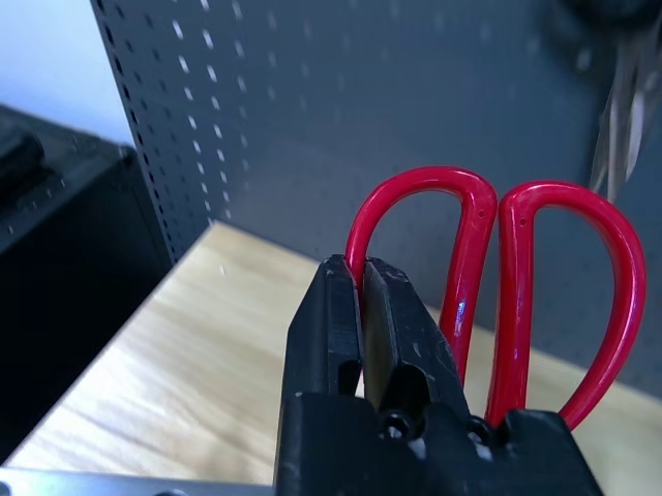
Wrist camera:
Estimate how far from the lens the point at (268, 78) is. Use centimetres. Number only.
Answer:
27.7
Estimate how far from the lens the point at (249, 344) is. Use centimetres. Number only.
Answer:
35.2
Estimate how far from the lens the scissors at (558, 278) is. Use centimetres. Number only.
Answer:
29.6
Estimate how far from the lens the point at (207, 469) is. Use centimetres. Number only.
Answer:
28.7
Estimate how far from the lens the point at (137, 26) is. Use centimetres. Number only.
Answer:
29.0
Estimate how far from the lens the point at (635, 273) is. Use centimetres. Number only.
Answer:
11.3
